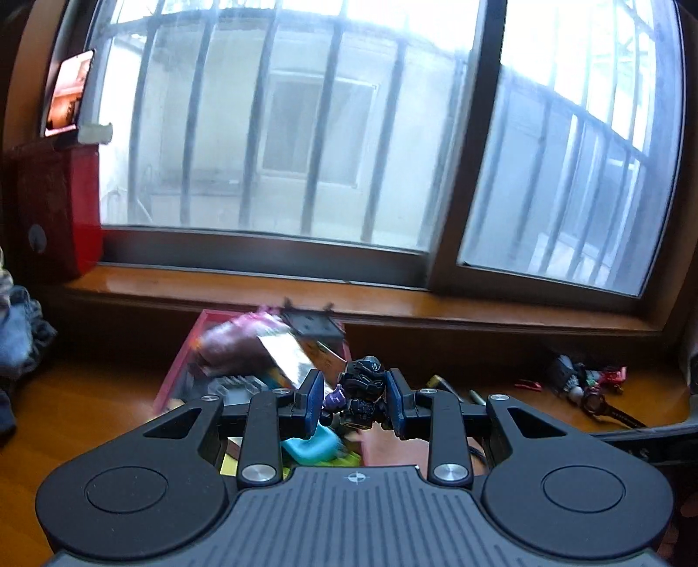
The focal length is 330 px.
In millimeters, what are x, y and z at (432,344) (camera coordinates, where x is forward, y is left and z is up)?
(442, -105, -66)

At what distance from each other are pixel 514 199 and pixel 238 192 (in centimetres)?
57.0

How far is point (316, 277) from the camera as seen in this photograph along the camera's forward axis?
1.719 ft

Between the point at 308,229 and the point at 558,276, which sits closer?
the point at 308,229

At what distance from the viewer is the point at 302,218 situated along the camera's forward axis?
0.592m

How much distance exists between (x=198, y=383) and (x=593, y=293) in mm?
770

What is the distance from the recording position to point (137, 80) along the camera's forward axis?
400 millimetres

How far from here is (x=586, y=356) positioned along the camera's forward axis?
52.9cm

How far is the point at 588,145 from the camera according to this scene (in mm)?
596

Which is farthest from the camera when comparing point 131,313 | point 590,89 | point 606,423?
point 590,89

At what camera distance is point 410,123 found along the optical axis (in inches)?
21.06

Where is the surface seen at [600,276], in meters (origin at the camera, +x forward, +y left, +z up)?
(0.786, -0.735, 0.064)

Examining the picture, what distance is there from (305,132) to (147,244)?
332 millimetres

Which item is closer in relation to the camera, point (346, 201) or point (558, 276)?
point (346, 201)

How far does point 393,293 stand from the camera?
0.491 meters

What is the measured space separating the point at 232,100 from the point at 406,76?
0.315 meters

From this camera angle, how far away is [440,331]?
1.432 feet

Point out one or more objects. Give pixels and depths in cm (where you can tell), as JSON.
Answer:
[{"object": "watch", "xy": [604, 404], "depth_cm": 40.5}, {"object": "shuttlecock", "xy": [567, 377], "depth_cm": 46.4}, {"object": "window sill", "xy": [393, 305]}, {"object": "red clip", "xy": [528, 385], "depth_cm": 48.5}, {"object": "red box", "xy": [175, 380], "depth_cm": 25.2}]
